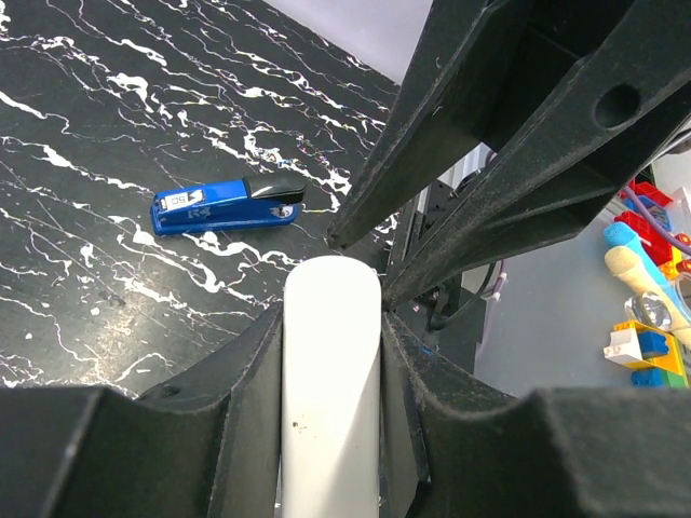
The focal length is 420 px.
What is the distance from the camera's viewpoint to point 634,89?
0.303 feet

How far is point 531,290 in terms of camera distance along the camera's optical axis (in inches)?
24.18

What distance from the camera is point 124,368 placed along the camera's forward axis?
1.145 ft

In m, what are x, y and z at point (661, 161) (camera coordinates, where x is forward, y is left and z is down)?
(2.774, -2.150, -0.672)

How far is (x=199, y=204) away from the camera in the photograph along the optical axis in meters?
0.39

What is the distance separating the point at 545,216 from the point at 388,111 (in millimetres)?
531

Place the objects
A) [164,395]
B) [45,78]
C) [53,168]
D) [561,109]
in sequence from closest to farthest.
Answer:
[164,395], [561,109], [53,168], [45,78]

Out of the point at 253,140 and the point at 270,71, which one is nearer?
the point at 253,140

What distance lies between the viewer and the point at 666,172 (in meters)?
2.70

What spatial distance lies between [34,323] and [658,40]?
406mm

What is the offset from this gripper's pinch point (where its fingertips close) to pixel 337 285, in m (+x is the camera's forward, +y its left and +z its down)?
(-0.029, -0.002, -0.012)

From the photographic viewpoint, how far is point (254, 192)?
0.41 metres

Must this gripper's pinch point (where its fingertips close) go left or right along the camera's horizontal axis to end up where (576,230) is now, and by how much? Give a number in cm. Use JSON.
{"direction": "right", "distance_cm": 8.6}

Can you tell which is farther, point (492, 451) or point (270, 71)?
point (270, 71)

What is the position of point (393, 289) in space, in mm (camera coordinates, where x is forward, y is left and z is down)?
(131, -17, 8)

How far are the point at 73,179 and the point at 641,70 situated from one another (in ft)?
1.43

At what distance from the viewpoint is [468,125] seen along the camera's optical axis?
0.487 feet

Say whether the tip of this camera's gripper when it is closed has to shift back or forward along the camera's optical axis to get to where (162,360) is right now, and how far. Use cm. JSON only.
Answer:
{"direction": "forward", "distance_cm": 21.4}

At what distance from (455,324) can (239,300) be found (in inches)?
10.56

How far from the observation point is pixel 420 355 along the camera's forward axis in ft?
0.32

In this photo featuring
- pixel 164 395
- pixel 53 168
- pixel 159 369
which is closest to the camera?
pixel 164 395

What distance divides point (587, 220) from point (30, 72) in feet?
1.66

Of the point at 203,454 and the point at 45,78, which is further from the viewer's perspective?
the point at 45,78

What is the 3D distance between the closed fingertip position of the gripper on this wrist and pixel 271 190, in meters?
0.29

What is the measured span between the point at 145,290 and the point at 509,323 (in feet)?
1.48

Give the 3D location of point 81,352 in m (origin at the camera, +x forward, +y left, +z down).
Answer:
(0.340, 0.208, 0.073)

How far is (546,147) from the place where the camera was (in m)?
0.10
